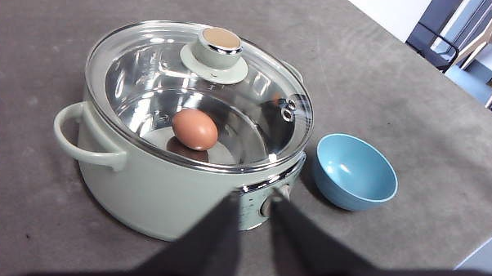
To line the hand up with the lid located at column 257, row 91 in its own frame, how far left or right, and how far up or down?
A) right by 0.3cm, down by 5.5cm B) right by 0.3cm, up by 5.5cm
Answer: A) right by 0.3cm, down by 5.5cm
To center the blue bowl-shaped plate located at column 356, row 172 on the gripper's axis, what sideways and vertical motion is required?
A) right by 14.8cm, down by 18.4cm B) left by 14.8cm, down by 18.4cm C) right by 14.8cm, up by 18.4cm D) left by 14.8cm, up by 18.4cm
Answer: A) right by 14.8cm, down by 18.4cm
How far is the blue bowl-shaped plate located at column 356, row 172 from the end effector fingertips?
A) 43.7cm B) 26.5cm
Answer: A) 43.7cm
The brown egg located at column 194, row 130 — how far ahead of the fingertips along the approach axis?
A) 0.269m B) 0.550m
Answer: A) 0.269m
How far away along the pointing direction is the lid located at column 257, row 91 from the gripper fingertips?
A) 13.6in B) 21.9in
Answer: A) 13.6in
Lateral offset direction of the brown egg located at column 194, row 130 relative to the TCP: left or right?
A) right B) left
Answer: B) left
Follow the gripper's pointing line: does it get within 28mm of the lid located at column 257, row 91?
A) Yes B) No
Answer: B) No
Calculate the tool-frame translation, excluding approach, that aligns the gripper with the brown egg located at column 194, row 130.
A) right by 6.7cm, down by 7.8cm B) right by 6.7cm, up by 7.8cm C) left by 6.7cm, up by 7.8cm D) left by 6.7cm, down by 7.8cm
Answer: D) left by 6.7cm, down by 7.8cm
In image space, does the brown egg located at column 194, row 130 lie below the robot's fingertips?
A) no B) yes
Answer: A) no
